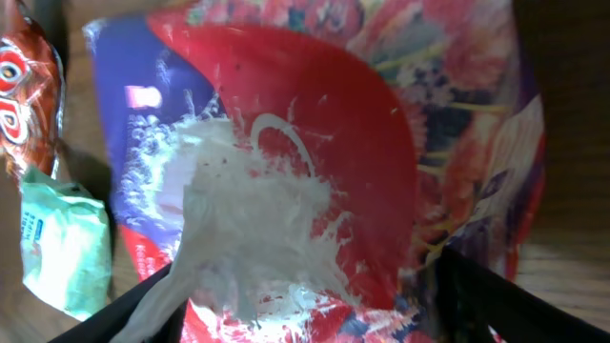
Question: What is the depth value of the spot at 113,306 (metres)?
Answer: 0.07 metres

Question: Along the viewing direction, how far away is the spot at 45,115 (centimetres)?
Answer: 21 centimetres

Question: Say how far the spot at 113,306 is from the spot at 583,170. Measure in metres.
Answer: 0.13 metres

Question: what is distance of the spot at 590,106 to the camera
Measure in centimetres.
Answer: 8 centimetres

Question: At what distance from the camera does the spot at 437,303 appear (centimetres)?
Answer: 9 centimetres

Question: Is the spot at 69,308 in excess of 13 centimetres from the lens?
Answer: yes

